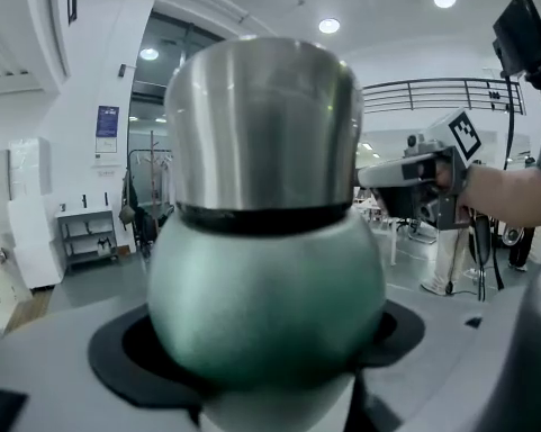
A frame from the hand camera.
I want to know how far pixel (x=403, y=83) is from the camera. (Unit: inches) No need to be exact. Depth: 123 inches.
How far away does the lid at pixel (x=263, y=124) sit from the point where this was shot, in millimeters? Its depth is about 68 millimeters.
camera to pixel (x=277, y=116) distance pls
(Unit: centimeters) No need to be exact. I'd estimate 7 centimeters.
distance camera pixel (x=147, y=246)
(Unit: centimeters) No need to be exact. It's 218 centimeters away.
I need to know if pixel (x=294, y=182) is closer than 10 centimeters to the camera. Yes.
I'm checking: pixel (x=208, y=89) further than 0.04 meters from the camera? Yes.
